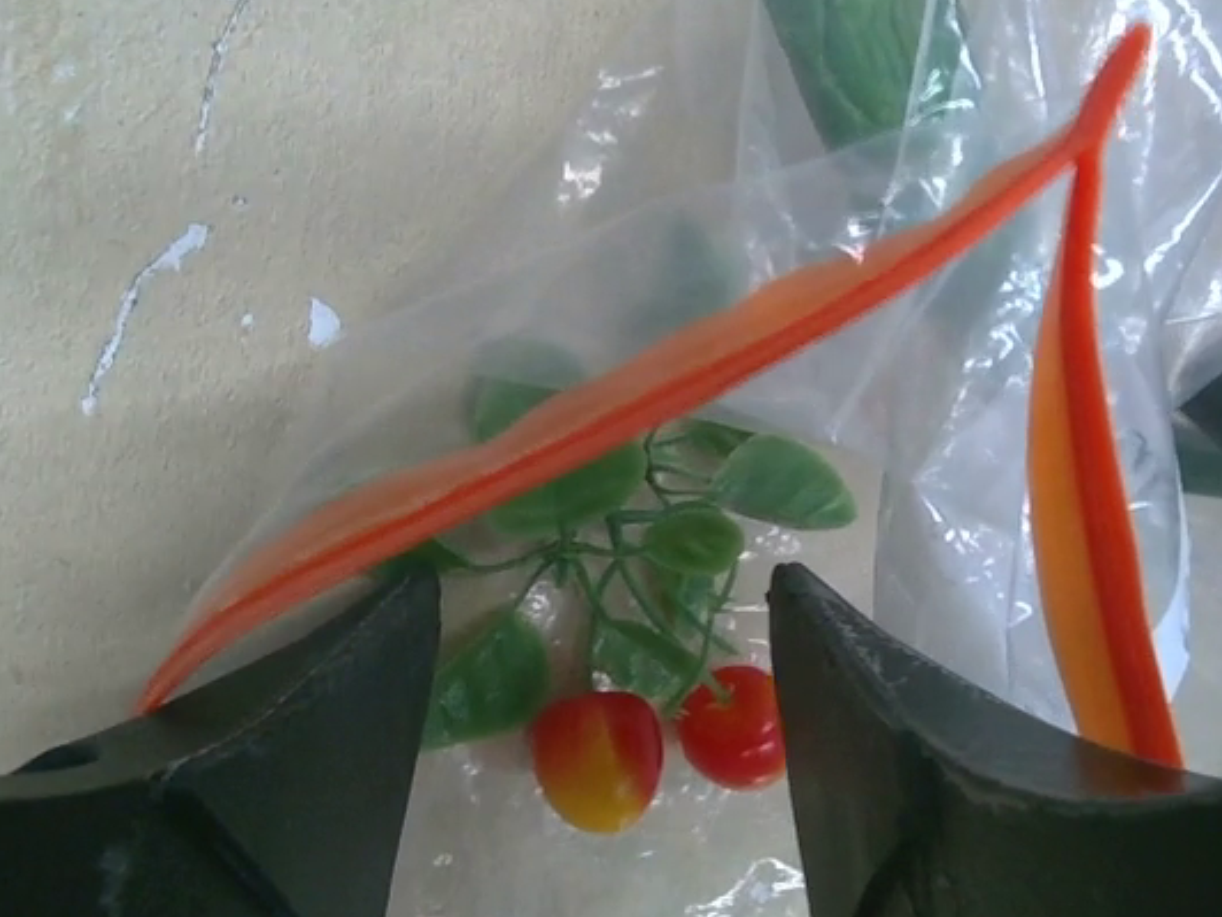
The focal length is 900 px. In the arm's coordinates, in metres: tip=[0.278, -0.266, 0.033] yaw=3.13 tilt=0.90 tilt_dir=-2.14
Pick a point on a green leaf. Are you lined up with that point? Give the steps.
Green leaf: at (779, 483)
Spot straight below the gripper: (550, 563)
Error right in the picture ≈ 0.041 m
Error up in the picture ≈ 0.013 m
Picture right, in the arm's axes = (cos(yaw), sin(yaw)) = (cos(3.13), sin(3.13)) = (-1.000, 0.012)
Picture up, in the arm's axes = (-sin(yaw), cos(yaw)) = (-0.012, -1.000)
Move = error right * picture right + error up * picture up = 0.041 * (-1.000, 0.012) + 0.013 * (-0.012, -1.000) = (-0.041, -0.013) m
Goal = tip + move = (0.278, -0.266) + (-0.041, -0.013) = (0.237, -0.279) m
Distance to move = sqrt((-0.041)^2 + (-0.013)^2) = 0.043 m
Lined up (within 0.02 m)? 0.043 >= 0.02, so no
